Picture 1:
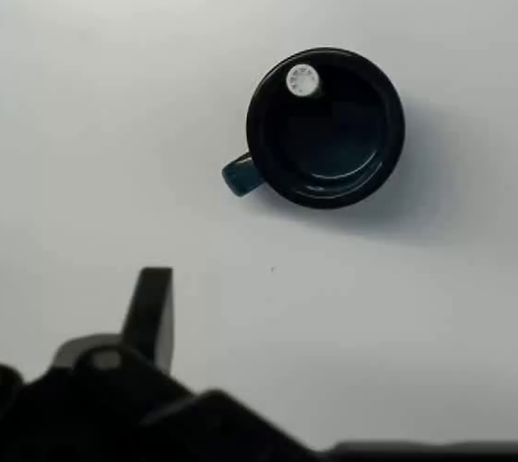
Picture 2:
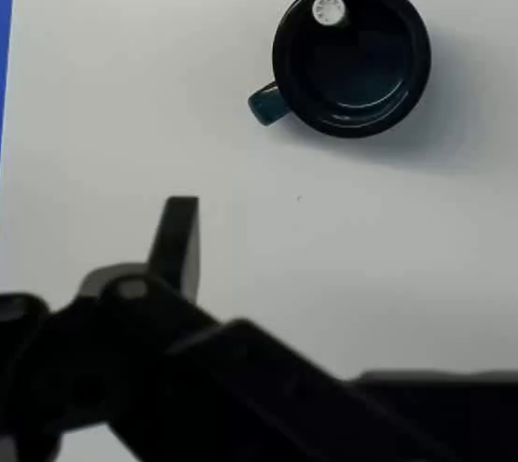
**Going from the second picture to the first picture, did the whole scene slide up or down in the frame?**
down

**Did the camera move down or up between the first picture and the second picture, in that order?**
down

